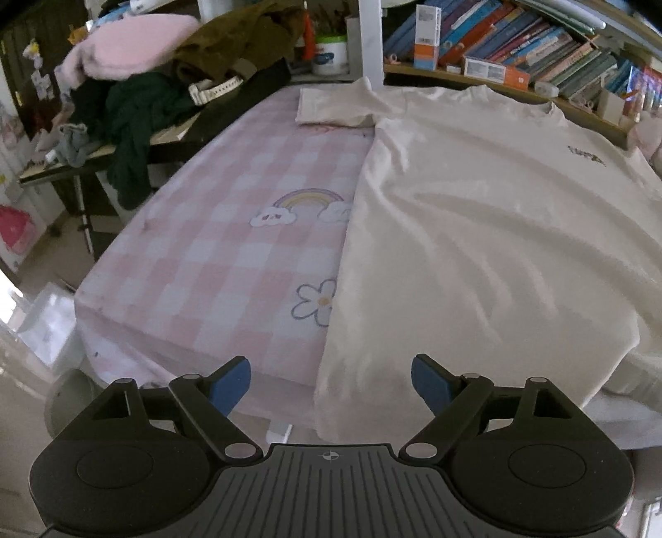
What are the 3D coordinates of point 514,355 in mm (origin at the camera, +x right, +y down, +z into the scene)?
(111, 42, 162)

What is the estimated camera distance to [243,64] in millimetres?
424

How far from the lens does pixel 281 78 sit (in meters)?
0.540

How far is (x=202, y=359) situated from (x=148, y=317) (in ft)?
0.200

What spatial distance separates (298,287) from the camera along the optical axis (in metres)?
0.212

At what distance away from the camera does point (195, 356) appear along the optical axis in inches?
7.37

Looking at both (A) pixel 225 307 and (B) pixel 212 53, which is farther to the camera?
(B) pixel 212 53

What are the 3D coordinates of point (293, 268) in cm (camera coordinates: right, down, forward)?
(-2.8, -1.3, 22.2)

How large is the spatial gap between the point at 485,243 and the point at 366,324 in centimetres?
12.2

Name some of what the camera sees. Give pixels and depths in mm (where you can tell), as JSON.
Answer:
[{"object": "pink checked cloth", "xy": [232, 257], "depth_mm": 235}, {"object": "bookshelf", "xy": [516, 45]}, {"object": "white T-shirt", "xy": [475, 228], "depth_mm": 234}, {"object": "white post", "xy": [370, 37], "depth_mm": 442}]

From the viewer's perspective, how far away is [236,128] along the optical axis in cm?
41.2

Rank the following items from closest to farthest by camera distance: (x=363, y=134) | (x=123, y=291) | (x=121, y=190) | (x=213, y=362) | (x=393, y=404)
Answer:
(x=393, y=404)
(x=213, y=362)
(x=123, y=291)
(x=363, y=134)
(x=121, y=190)

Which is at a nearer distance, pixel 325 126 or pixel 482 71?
pixel 325 126

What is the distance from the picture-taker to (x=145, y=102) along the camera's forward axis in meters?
0.392

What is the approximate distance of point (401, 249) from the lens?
223 millimetres

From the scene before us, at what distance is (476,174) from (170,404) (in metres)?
0.331

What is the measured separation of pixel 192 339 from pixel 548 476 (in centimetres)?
20.2

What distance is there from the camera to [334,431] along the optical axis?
0.155 m
